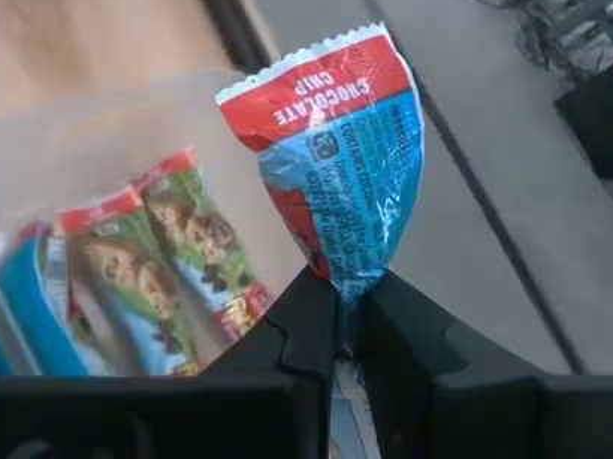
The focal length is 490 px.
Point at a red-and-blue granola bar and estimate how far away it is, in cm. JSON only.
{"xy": [337, 159], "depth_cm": 8.1}
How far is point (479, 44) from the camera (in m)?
2.27
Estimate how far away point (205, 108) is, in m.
0.32
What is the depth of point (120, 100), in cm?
29.5
